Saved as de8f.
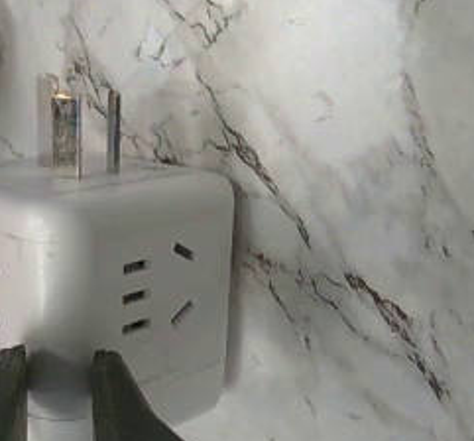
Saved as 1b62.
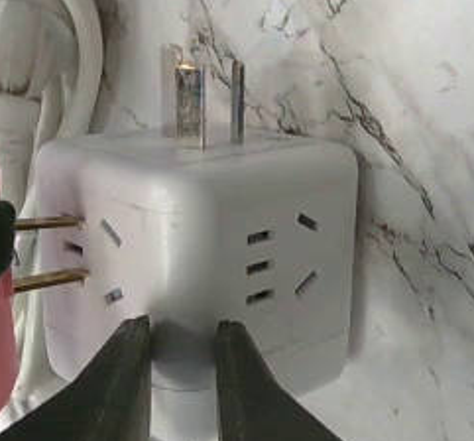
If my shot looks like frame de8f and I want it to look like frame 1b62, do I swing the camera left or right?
left
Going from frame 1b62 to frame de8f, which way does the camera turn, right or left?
right
